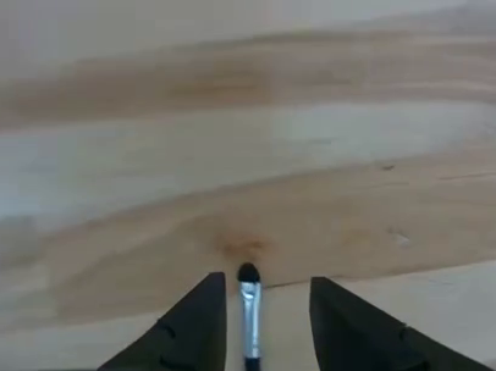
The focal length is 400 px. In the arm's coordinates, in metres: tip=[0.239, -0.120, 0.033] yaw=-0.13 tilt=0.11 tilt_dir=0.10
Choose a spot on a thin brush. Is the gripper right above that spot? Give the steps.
Thin brush: pixel (248, 276)
Spot straight below the gripper: (256, 250)
Gap right in the image ≈ -0.003 m
Gap up in the image ≈ -0.009 m
Image right, in the arm's axes = (cos(yaw), sin(yaw)) = (cos(-0.13), sin(-0.13)) = (0.992, -0.130)
Image up, in the arm's axes = (-sin(yaw), cos(yaw)) = (0.130, 0.992)
Move = gap right · image right + gap up · image up = -0.003 · (0.992, -0.130) + (-0.009) · (0.130, 0.992) = (-0.004, -0.009) m
Target = tip + move = (0.239, -0.120) + (-0.004, -0.009) = (0.235, -0.129) m
Length of the move = √((-0.004)² + (-0.009)²) = 0.010 m
Lined up (within 0.02 m)? 0.010 < 0.02, so yes
